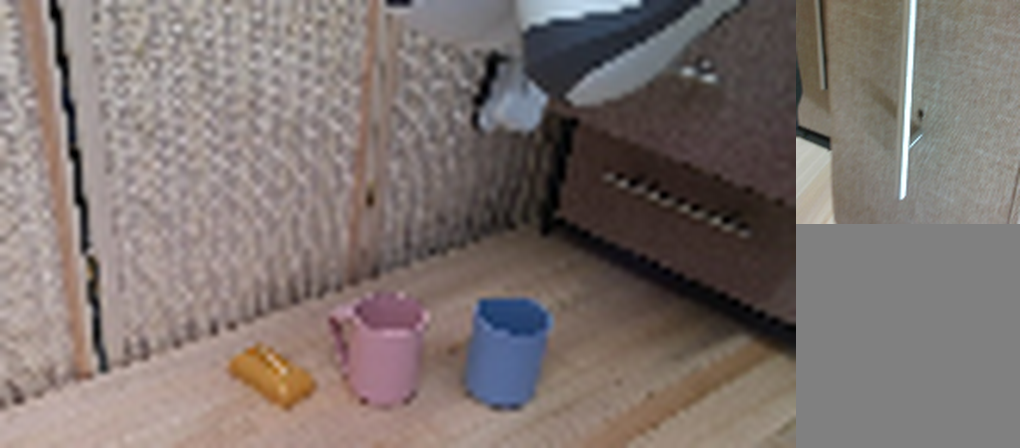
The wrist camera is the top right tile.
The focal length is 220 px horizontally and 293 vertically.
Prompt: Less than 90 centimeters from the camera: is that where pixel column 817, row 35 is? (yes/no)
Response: yes

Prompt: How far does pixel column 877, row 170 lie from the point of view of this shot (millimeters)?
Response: Depth: 234 millimeters.

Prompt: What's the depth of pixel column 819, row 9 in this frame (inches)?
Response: Its depth is about 14.7 inches.

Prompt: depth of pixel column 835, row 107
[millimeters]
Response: Roughly 235 millimeters.

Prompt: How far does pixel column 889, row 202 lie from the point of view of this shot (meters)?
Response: It's about 0.238 meters away.

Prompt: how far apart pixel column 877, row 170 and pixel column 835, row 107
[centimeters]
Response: About 6.8 centimeters, straight-line.

